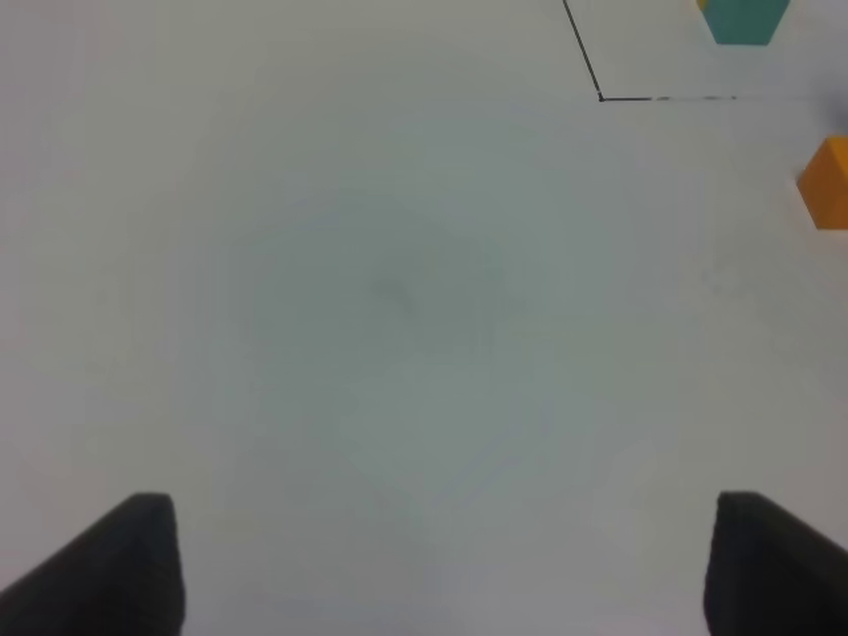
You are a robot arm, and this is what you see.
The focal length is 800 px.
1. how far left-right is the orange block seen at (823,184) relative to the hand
Best guess: 23.3 centimetres to the right.
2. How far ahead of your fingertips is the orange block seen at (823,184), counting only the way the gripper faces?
Looks like 37.4 centimetres.
